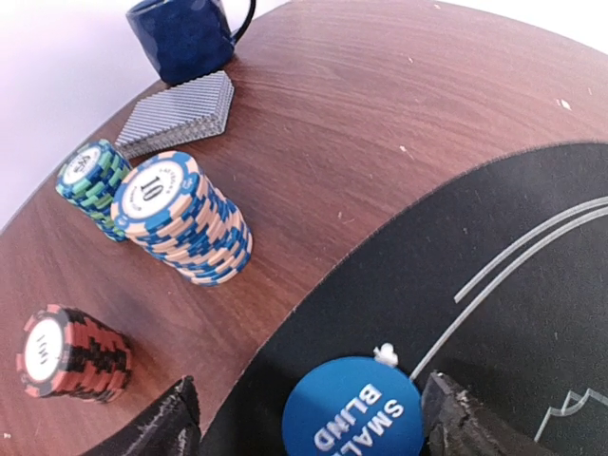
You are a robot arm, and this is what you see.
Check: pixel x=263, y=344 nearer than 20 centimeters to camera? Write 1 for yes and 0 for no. 1
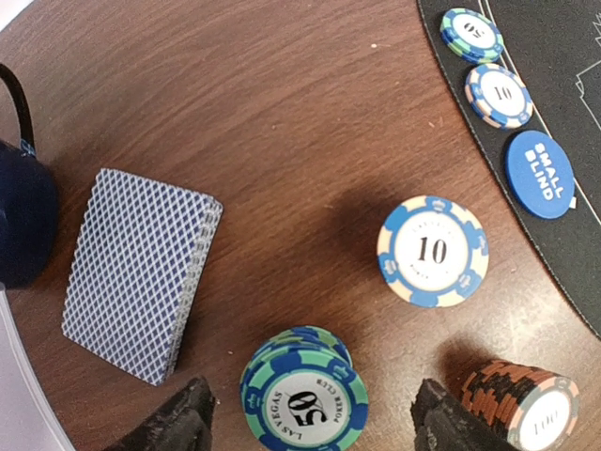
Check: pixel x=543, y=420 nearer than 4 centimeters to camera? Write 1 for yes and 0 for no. 0
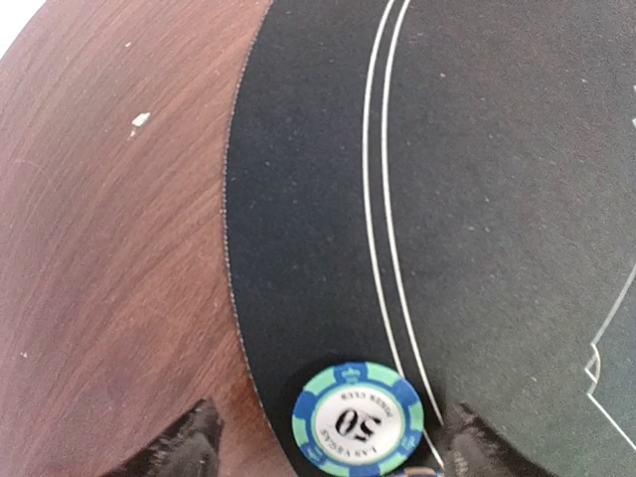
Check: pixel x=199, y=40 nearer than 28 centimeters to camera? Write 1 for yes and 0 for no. 1
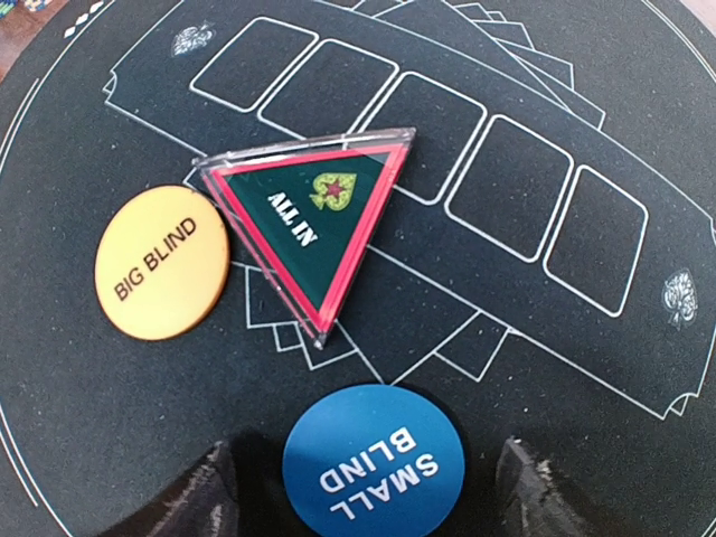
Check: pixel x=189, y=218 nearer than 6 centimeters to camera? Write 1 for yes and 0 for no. 0
